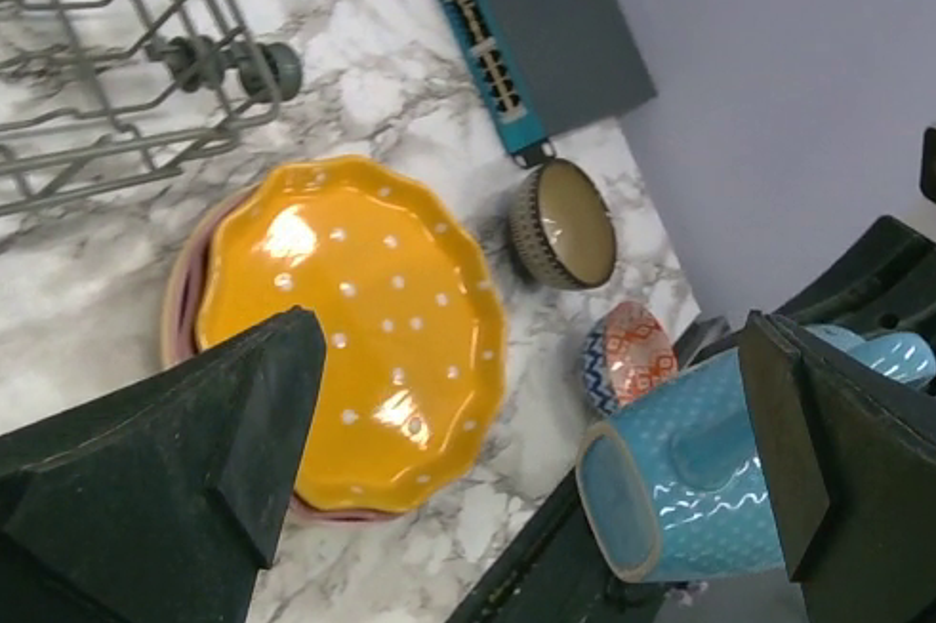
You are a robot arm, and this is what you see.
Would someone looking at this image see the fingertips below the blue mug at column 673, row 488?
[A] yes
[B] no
[B] no
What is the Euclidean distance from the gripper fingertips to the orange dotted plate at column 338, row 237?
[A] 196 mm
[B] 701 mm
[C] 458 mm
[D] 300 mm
[D] 300 mm
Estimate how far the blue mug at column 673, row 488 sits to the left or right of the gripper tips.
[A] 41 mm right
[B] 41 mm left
[A] 41 mm right
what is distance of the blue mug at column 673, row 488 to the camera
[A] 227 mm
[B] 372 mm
[A] 227 mm
